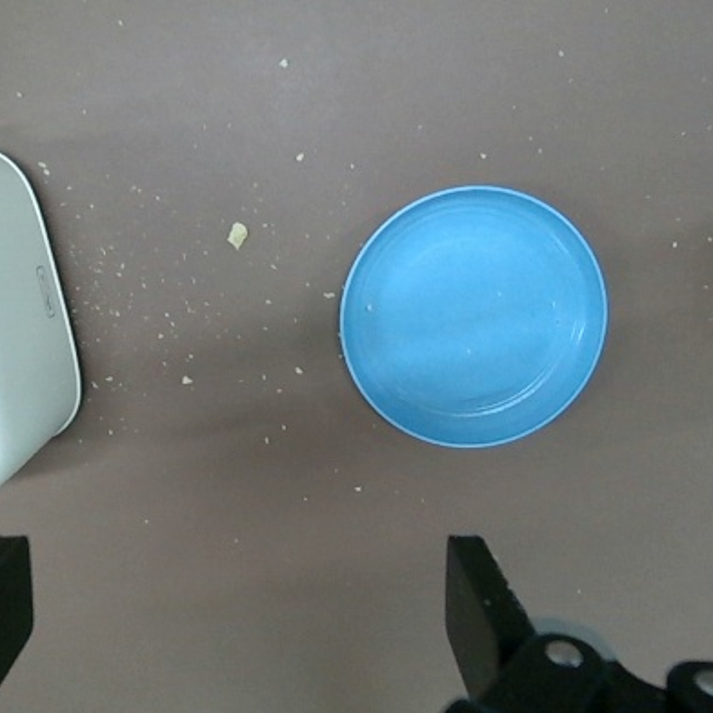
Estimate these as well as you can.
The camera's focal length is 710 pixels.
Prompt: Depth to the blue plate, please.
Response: 540mm

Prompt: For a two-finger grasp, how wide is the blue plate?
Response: 200mm

